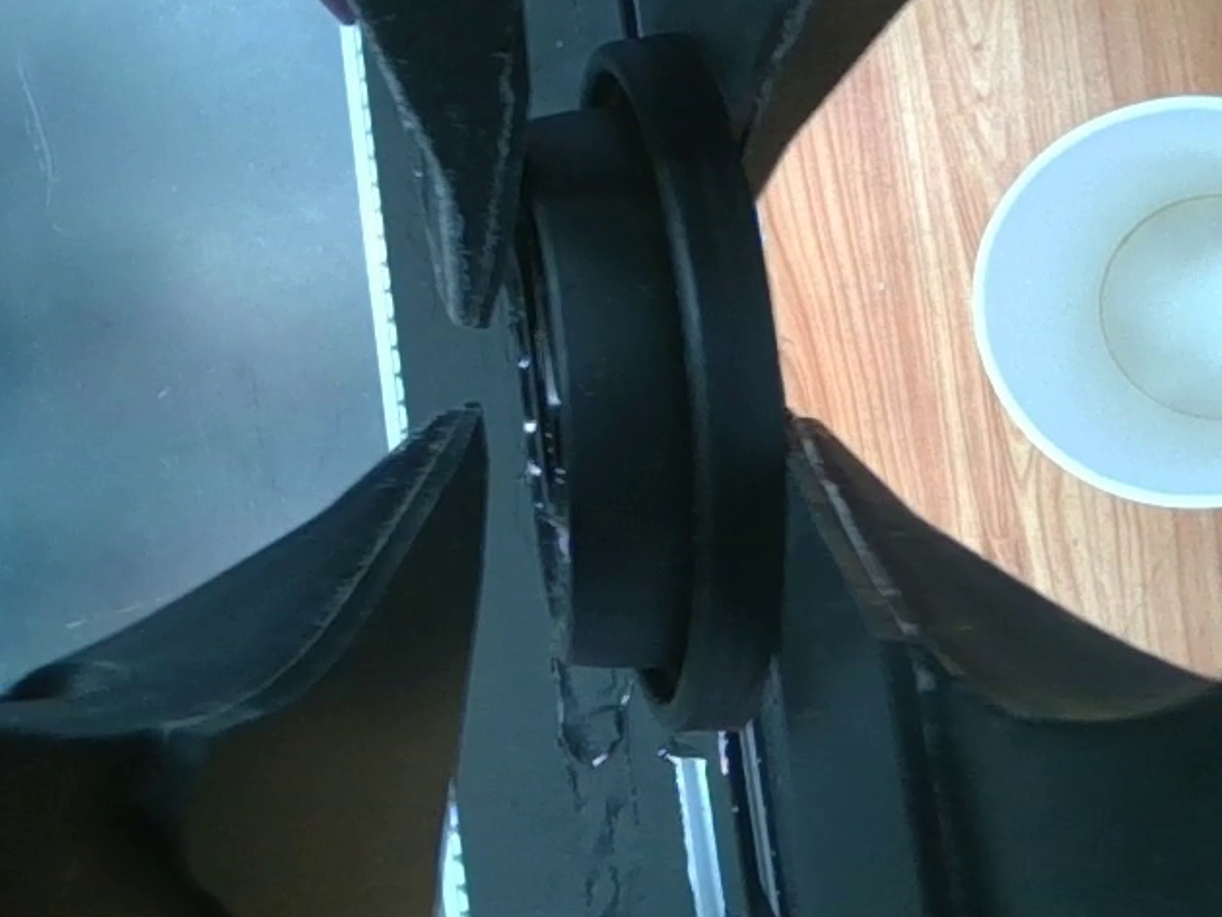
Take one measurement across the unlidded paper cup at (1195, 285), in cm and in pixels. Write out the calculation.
True span ≈ 8.8 cm
Edges: (1195, 98), (1195, 508)
Span in pixels = 508 − 98 = 410 px
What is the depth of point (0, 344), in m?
0.621
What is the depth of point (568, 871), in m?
0.447
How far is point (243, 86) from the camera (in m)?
0.538
